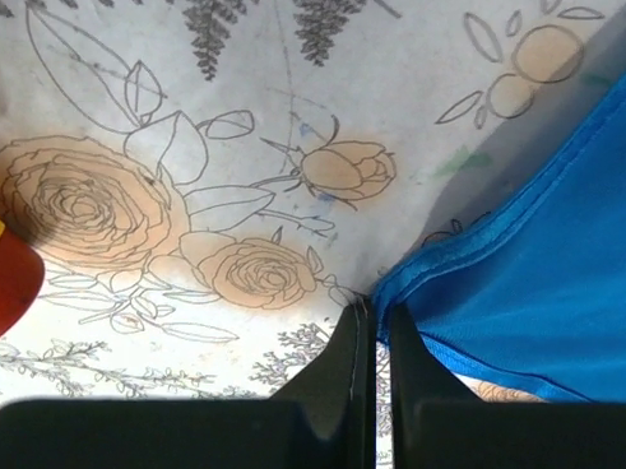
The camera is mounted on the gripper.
<question>What distance is there between the spot at pixel x=250, y=77 and the spot at pixel x=92, y=128?
a) 3.2 centimetres
b) 5.5 centimetres</question>
<answer>a</answer>
<question>From this vantage point, how far off is the spot at pixel x=249, y=36?
a) 16.5 centimetres
b) 29.3 centimetres
c) 9.3 centimetres
d) 51.9 centimetres</question>
<answer>c</answer>
<question>What distance is the spot at pixel x=250, y=77 from the camera at?
a) 15.4 centimetres
b) 24.2 centimetres
c) 9.9 centimetres</question>
<answer>c</answer>
<question>Is the spot at pixel x=194, y=377 less than 10 centimetres away from where the picture was taken?
a) Yes
b) No</question>
<answer>b</answer>
<question>Which one is less deep in the scene, the spot at pixel x=462, y=297 or the spot at pixel x=92, y=128?
a) the spot at pixel x=92, y=128
b) the spot at pixel x=462, y=297</question>
<answer>a</answer>
<question>Would the spot at pixel x=300, y=159 be farther from the viewpoint than the spot at pixel x=249, y=451?
a) No
b) Yes</question>
<answer>b</answer>
